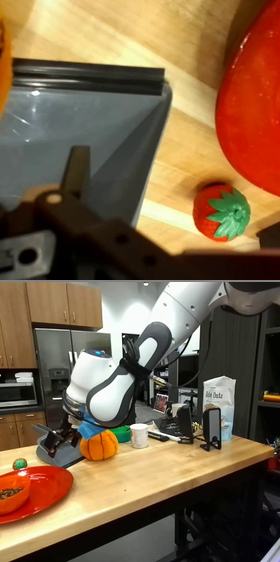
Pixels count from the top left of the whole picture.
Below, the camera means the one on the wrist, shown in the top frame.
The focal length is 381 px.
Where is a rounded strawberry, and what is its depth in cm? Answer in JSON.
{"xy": [221, 213], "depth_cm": 28.3}
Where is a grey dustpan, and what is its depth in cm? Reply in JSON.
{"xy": [52, 131], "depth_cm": 24.7}
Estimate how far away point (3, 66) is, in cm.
14.8
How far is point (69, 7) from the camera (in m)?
0.186
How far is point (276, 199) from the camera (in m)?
0.330
